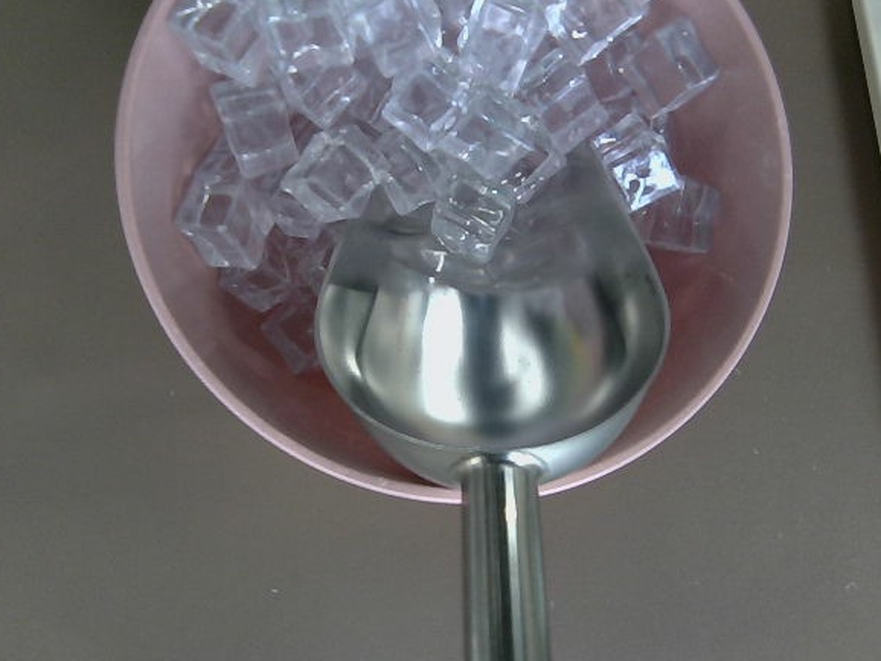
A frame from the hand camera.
For the log: distance between the ice located at (253, 114) and the pink bowl located at (730, 133), in metres? A rough figure will do.

0.16 m.

How far away does the ice located at (253, 114) sit from the point where this was shot, in metres? A rough figure will do.

0.22 m.

Tell me: the scoop located at (494, 381) or the pink bowl located at (730, 133), which is nearer the camera?

The scoop.

